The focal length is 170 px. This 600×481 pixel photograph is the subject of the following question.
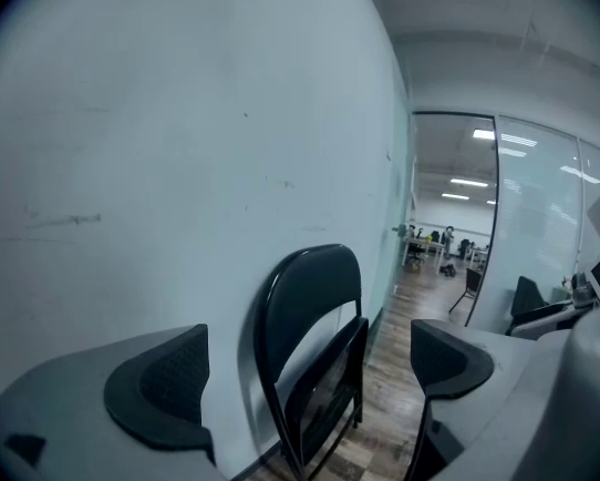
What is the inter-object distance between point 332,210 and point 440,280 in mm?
4151

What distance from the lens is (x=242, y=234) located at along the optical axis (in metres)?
0.240

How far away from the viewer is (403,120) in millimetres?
1102

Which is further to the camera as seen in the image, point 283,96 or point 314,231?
point 314,231

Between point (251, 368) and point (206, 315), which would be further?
point (251, 368)

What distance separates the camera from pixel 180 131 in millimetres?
148

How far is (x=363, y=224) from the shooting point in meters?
0.652

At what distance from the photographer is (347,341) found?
381mm

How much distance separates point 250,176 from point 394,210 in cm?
119.2

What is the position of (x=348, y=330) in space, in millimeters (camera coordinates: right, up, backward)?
(134, -255, -424)

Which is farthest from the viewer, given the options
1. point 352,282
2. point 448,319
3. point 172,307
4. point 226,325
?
point 448,319

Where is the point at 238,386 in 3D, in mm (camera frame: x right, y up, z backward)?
(-127, -292, -263)

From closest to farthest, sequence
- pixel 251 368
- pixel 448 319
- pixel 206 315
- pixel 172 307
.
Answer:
pixel 172 307
pixel 206 315
pixel 251 368
pixel 448 319

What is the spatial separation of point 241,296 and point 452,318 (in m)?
2.610

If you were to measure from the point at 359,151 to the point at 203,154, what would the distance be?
0.499 m

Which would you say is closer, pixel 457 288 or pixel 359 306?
pixel 359 306

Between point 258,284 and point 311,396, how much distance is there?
0.239 meters

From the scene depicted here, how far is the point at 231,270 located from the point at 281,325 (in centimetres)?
11.9

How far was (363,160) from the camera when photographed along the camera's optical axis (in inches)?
21.59

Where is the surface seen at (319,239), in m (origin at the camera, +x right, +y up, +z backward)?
(0.047, 0.001, -0.403)

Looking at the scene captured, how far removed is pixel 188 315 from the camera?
0.188 metres

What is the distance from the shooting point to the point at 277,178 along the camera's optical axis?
0.271 meters

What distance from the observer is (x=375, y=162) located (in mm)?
663
